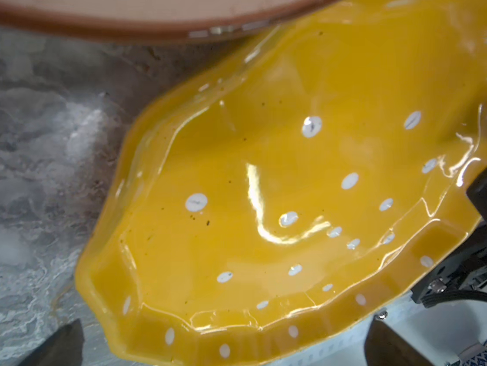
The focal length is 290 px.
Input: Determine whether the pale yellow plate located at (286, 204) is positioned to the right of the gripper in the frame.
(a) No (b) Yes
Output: (b)
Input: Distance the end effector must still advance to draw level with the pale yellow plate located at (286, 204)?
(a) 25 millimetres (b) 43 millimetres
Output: (b)
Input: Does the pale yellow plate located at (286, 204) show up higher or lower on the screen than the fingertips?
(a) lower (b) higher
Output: (b)
